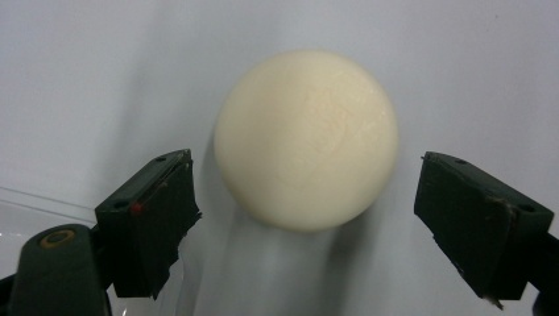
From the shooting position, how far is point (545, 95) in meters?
0.131

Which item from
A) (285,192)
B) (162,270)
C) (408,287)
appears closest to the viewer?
(162,270)

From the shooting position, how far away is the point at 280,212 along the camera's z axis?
0.312ft

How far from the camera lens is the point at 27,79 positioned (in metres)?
0.143

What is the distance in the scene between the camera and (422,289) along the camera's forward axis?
12.7cm

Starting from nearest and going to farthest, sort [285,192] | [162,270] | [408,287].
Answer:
[162,270]
[285,192]
[408,287]

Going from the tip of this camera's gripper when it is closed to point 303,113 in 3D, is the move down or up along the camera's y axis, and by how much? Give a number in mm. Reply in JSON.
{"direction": "up", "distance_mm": 22}

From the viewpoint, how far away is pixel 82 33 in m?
0.144

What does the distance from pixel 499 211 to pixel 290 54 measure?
0.078 metres

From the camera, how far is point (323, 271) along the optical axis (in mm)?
130

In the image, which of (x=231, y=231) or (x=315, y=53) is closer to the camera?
(x=315, y=53)

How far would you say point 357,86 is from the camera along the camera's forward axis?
9.7cm

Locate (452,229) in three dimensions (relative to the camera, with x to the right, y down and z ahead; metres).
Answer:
(0.048, 0.020, 0.078)

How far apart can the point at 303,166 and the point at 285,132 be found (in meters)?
0.013

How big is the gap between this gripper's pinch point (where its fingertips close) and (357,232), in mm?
41

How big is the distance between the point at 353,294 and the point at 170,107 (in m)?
0.122

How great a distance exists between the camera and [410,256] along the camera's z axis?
0.422 ft

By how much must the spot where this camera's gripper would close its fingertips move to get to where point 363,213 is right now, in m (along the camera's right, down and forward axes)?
(0.029, 0.018, 0.017)

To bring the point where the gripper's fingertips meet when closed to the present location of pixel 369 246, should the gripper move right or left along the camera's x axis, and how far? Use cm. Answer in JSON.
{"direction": "right", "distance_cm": 3.1}

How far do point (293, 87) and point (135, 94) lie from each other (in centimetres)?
8.7

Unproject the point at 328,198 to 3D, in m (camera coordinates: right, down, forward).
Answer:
(0.016, 0.013, 0.095)

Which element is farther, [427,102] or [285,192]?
[427,102]

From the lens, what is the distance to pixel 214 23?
0.463 feet

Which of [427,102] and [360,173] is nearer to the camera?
[360,173]

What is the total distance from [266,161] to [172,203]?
0.108 feet

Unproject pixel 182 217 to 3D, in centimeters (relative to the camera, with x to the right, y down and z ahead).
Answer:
(-2.9, 1.8, 8.5)

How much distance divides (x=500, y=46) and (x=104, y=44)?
0.192 meters
